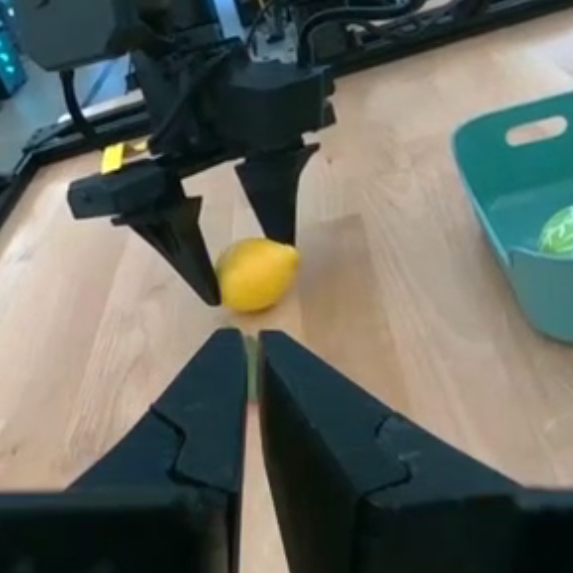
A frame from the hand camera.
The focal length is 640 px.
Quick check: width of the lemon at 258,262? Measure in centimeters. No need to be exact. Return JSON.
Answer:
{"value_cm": 5}
